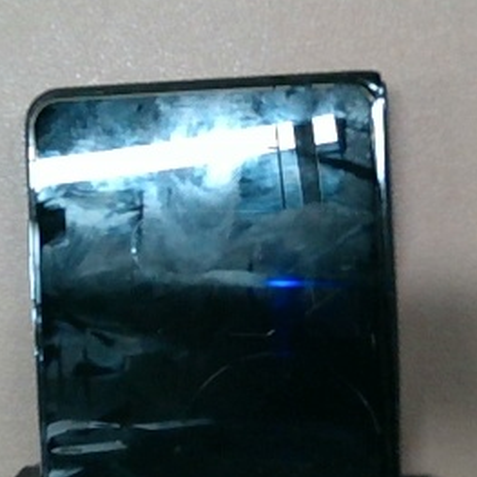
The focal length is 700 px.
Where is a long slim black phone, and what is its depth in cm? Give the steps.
Pixel: (213, 251)
Endpoints: (40, 388), (395, 371)
Size in pixels = sqrt((395 - 40)^2 + (388 - 371)^2) = 355 px
Physical size: about 7.0 cm
Distance = focal length * physical size / size in pixels = 700 * 7.0 / 355 = 13.8 cm
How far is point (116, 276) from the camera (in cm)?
13.8
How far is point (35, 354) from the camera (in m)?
0.139
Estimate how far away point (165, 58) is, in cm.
14.6
